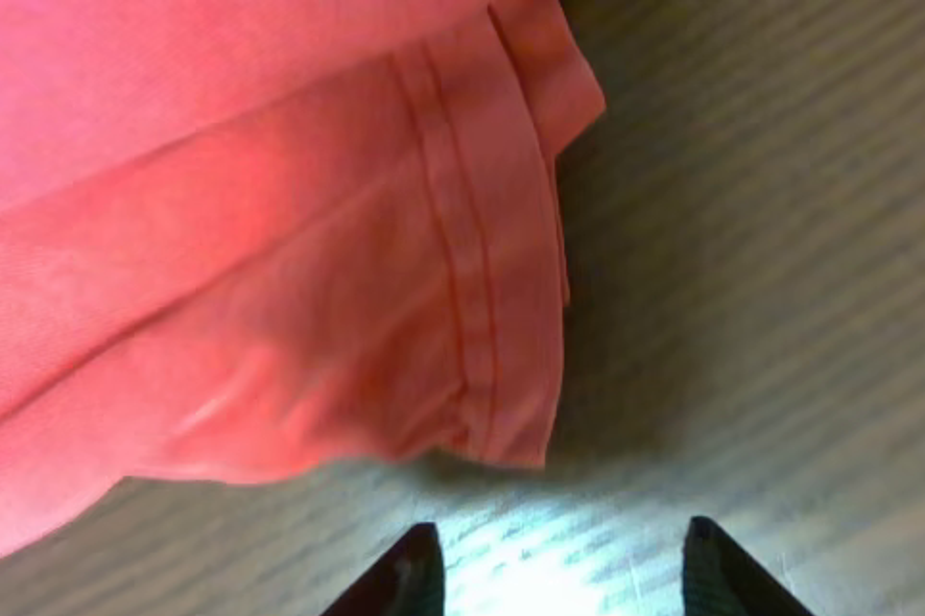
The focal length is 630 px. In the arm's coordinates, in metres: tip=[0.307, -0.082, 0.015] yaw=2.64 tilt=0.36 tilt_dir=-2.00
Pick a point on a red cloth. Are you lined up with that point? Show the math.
Red cloth: at (260, 258)
Spot straight below the gripper: (562, 510)
Error right in the picture ~ -0.052 m
Error up in the picture ~ 0.048 m
Picture right, in the arm's axes = (cos(yaw), sin(yaw)) = (cos(2.64), sin(2.64)) = (-0.877, 0.481)
Picture up, in the arm's axes = (-sin(yaw), cos(yaw)) = (-0.481, -0.877)
Move = error right * picture right + error up * picture up = -0.052 * (-0.877, 0.481) + 0.048 * (-0.481, -0.877) = (0.023, -0.067) m
New position = tip + move = (0.307, -0.082) + (0.023, -0.067) = (0.330, -0.149) m
Distance to move = sqrt(0.023**2 + (-0.067)**2) = 0.071 m
Lined up (within 0.02 m)? 0.071 >= 0.02, so no
